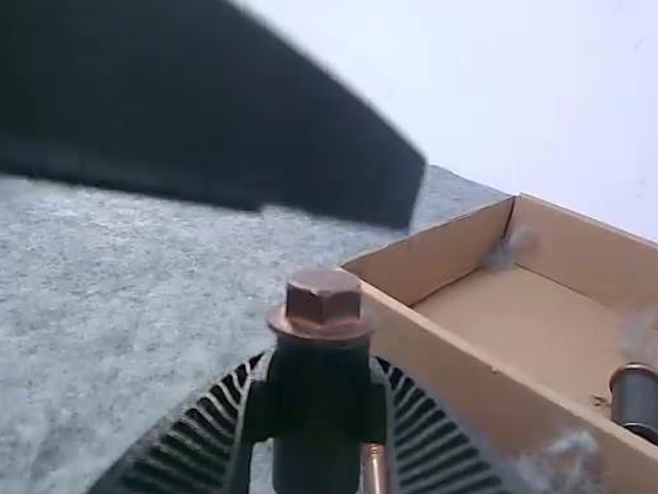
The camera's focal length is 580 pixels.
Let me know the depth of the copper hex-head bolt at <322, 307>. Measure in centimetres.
11.2
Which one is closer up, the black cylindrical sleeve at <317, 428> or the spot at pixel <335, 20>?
black cylindrical sleeve at <317, 428>
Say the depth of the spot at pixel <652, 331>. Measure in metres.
0.285
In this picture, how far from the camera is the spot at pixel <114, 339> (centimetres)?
24.4
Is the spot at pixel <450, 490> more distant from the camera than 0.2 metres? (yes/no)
no
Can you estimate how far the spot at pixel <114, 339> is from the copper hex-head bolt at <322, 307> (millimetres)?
160
